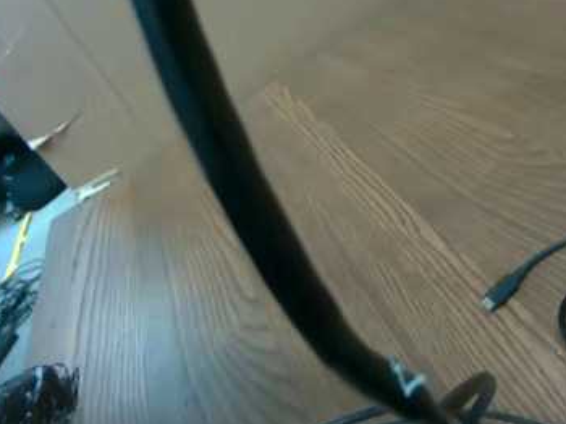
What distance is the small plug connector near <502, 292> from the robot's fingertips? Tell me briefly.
Looks like 296 mm.
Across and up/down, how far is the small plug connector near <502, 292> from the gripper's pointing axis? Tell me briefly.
You'd move 113 mm right and 137 mm down.
